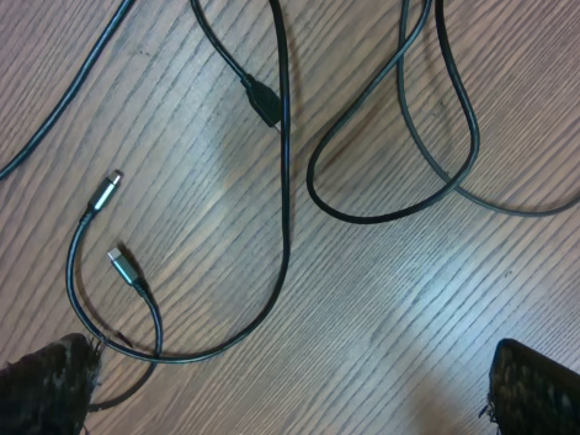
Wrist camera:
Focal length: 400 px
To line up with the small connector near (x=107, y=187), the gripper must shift left.
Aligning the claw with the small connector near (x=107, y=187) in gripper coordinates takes 13.3 cm to the left and 2.8 cm down.
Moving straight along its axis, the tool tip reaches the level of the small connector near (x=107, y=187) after 18.2 cm.
